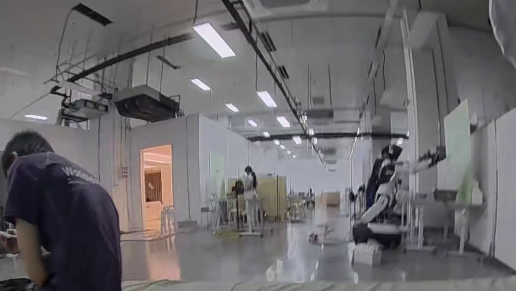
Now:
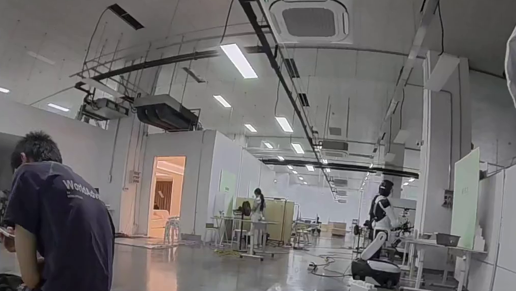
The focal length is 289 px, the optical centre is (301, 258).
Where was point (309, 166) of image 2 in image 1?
[296, 138]
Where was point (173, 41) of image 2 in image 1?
[143, 31]
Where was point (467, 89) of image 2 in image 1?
[447, 44]
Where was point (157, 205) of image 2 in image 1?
[149, 198]
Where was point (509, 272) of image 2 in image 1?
[508, 223]
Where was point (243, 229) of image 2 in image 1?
[239, 209]
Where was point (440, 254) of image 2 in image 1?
[439, 211]
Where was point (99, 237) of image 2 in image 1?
[104, 221]
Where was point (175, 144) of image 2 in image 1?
[159, 134]
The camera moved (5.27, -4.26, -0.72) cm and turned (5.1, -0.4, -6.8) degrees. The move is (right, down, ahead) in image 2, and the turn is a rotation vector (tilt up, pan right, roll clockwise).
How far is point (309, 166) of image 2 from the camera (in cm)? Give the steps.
Same point in image 1: (296, 138)
Lens distortion: too large to triangulate
Depth by eye ~ 714.0 cm
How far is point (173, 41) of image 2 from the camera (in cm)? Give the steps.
Same point in image 1: (143, 31)
Lens distortion: too large to triangulate
Depth by eye ~ 461.1 cm
